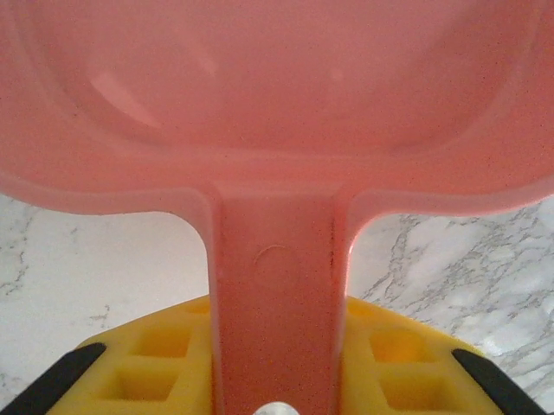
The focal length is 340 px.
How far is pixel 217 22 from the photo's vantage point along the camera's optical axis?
82mm

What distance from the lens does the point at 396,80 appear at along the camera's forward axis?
86mm

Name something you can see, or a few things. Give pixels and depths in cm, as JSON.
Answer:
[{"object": "pink plastic dustpan", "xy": [277, 111], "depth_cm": 8.7}]

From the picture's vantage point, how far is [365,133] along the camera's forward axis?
0.286 feet

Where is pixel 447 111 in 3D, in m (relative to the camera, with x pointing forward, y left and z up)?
(0.083, -0.042, 0.023)

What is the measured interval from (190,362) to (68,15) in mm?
85

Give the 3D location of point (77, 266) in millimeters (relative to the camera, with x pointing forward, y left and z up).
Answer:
(135, 80, -24)

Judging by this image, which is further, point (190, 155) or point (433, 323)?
point (433, 323)

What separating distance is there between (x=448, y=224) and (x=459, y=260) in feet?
0.064

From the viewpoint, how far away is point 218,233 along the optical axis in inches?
2.29

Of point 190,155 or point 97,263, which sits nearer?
point 190,155

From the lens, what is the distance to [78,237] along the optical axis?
12.8 cm

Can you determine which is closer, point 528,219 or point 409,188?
point 409,188

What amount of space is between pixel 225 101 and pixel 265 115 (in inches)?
0.43

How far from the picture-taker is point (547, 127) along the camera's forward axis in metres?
0.065

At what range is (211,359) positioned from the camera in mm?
64

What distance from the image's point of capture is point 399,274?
0.141 meters

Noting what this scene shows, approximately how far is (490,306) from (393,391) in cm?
12.2
